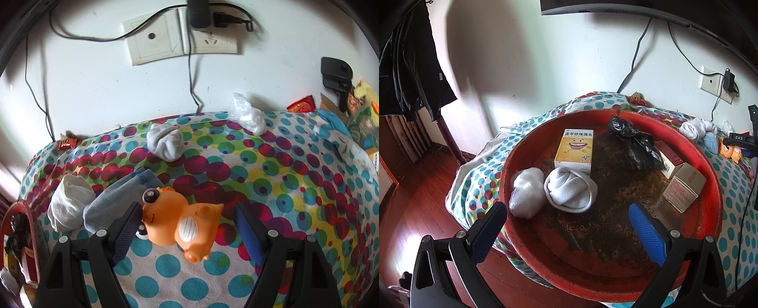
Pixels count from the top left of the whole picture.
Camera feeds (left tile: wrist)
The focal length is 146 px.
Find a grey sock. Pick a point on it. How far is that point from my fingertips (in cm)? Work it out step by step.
Where the fingertips would meet: pixel (188, 204), depth ≈ 12.9 cm
Grey sock: pixel (165, 141), depth ≈ 17.9 cm
Forward = object depth − fingertip depth = 17.9 − 12.9 = 5.0 cm
Right of the fingertips ≈ -2.8 cm
Down from the fingertips ≈ -6.5 cm
Total distance = √(forward² + right² + down²) = √(5.0² + (-2.8)² + (-6.5)²) = 8.7 cm
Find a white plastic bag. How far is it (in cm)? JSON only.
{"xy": [249, 114], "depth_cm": 19.7}
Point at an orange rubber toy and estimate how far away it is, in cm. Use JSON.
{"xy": [179, 220], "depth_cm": 10.3}
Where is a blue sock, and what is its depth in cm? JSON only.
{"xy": [118, 196], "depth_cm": 13.1}
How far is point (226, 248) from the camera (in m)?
0.119
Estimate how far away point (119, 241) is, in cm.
6.7
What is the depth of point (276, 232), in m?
0.067
